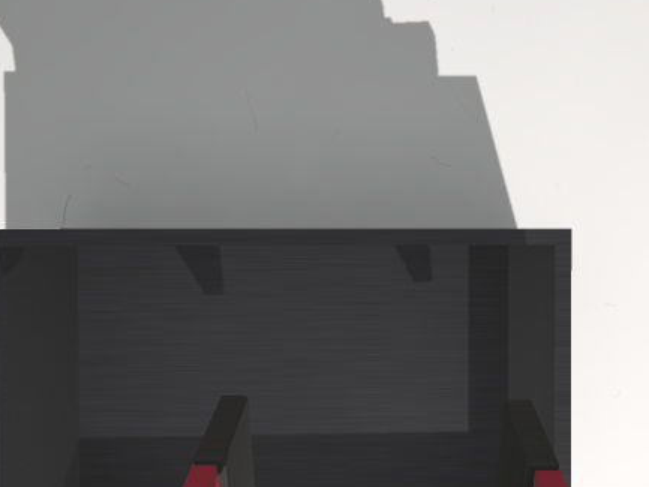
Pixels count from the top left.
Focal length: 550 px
The tray at 282,331 sits 166 mm from the camera.
Pixel 334,247 is at a depth of 165 mm.
A string stretched from pixel 113,291 to the tray at 282,331 would measure 51 mm.
